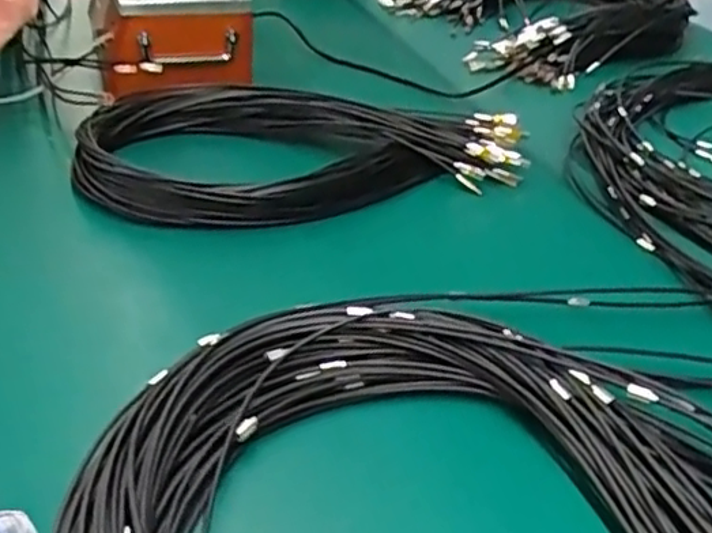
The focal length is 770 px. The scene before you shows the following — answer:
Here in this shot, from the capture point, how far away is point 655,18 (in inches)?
44.00

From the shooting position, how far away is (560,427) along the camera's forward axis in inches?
19.18

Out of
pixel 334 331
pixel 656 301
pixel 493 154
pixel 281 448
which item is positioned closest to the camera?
pixel 281 448

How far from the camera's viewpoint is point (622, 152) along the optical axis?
864mm

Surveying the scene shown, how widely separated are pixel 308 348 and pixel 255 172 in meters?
0.360

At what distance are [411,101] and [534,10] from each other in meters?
0.577

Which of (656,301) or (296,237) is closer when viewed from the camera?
(656,301)

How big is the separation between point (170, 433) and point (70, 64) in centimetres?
55.6

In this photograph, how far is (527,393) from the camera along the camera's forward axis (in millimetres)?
505

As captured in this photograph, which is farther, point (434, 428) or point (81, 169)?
point (81, 169)

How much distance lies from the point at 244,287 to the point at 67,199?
7.87 inches

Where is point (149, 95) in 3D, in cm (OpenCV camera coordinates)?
(-22.5, -18.6, 82.9)

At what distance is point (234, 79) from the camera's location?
94.8 centimetres

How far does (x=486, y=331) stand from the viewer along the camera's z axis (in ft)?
1.722

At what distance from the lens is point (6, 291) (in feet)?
3.109

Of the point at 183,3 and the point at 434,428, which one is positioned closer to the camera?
the point at 434,428

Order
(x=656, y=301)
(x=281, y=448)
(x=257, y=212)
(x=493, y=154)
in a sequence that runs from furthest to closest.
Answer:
(x=493, y=154) > (x=257, y=212) > (x=656, y=301) > (x=281, y=448)

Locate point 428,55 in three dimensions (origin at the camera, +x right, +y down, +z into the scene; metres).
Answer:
(0.119, -0.351, 1.269)

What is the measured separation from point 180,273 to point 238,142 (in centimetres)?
17.8

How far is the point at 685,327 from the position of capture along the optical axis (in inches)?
25.80

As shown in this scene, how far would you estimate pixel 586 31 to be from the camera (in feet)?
3.625

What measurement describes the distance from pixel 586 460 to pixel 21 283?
722mm

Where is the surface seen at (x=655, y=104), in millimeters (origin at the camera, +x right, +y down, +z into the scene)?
(389, -212, 1002)
